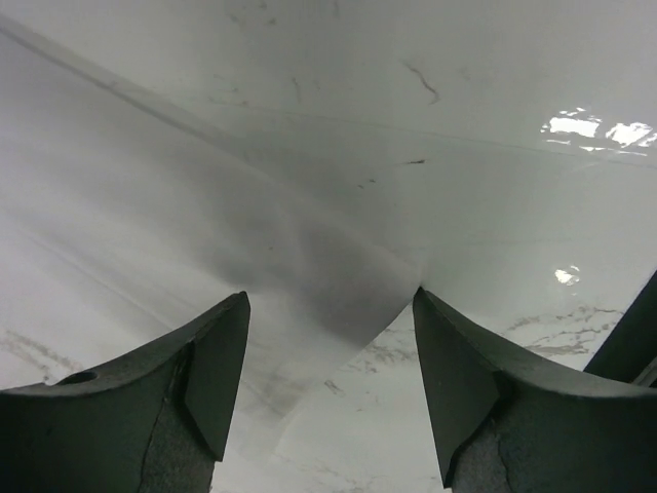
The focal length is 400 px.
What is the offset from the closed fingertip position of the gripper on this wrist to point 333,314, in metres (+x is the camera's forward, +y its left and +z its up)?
(0.019, -0.001, -0.009)

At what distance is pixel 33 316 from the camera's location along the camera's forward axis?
236 mm

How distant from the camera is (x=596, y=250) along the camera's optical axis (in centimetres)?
12.1

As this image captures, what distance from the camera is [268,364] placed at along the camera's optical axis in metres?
0.20

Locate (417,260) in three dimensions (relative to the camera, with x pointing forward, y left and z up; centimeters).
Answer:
(14.1, -2.9, -0.4)

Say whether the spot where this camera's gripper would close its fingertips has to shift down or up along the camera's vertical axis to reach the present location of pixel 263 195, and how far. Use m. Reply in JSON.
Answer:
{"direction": "up", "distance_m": 0.037}

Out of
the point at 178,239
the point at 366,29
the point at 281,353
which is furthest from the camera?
the point at 281,353

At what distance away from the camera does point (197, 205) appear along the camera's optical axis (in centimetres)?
15.2

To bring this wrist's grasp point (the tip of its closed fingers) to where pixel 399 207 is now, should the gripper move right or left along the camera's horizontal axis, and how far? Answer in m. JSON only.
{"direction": "right", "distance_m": 0.023}

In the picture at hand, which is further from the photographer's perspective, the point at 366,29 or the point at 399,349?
the point at 399,349

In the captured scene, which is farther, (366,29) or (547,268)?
(547,268)

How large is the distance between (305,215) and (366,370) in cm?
8.4

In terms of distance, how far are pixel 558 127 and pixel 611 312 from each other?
69mm

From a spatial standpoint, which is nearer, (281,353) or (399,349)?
(399,349)

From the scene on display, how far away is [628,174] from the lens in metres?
0.11

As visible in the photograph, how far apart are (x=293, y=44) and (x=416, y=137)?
0.139 ft

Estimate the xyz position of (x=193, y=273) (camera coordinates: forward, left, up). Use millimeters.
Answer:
(175, 61, -11)

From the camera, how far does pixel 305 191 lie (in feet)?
0.45

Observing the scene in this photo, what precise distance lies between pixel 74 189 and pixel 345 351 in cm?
13.3

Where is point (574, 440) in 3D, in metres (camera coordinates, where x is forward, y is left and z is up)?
(0.053, -0.032, -0.025)

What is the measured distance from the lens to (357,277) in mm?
152

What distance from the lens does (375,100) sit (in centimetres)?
11.2

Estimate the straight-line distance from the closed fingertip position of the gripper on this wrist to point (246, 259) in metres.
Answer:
0.04

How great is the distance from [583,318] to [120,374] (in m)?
0.14

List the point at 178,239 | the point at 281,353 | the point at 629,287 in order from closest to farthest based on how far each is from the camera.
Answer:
the point at 629,287, the point at 178,239, the point at 281,353

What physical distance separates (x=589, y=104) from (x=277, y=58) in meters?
0.08

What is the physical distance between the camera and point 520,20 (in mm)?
93
